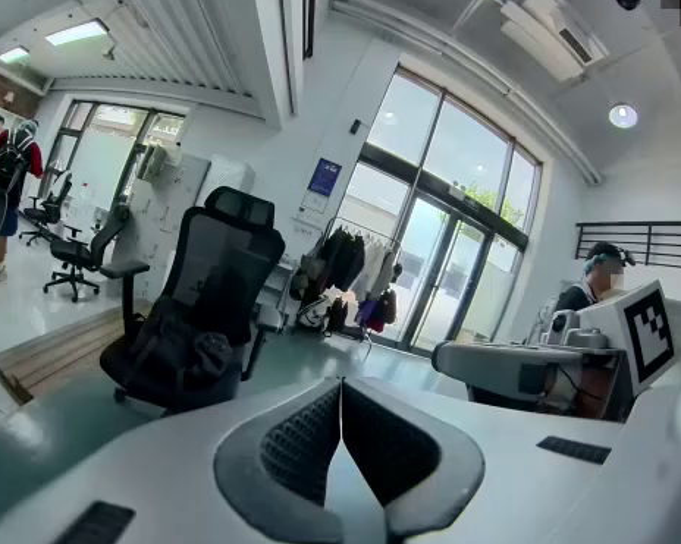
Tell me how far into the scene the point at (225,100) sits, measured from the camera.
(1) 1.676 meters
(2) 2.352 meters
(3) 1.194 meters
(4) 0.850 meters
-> 2
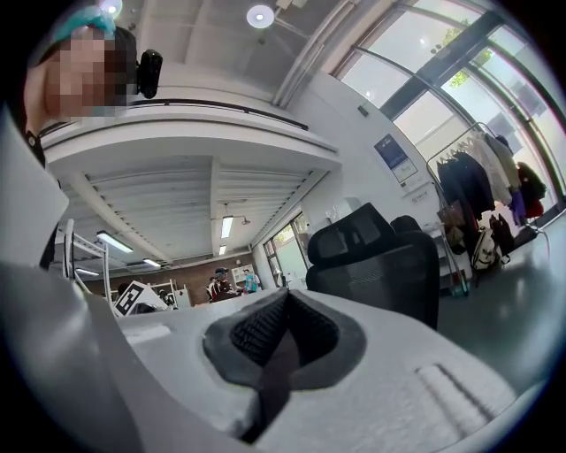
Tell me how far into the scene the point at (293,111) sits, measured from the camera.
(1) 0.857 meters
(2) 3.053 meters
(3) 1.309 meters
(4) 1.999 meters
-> 2
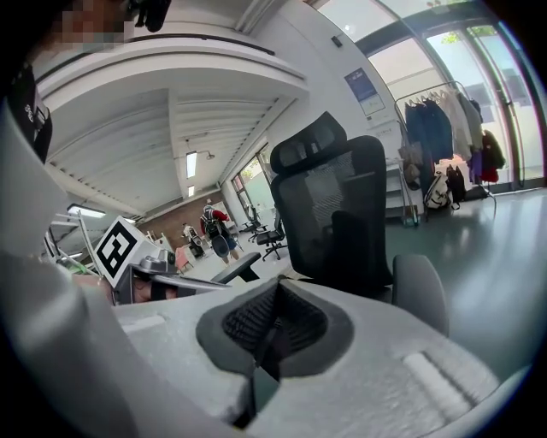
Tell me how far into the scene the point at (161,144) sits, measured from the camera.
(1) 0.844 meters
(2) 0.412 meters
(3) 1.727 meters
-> 3
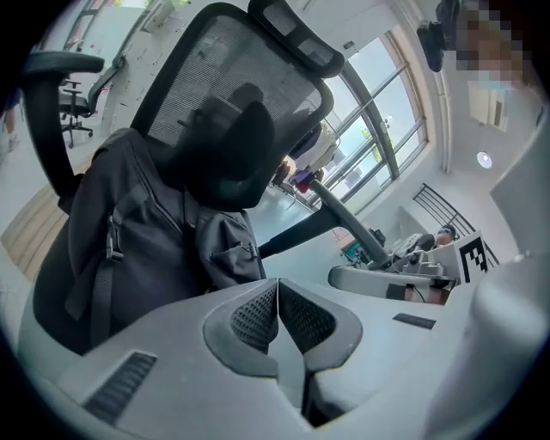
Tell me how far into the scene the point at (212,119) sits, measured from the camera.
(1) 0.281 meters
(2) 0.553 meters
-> 1
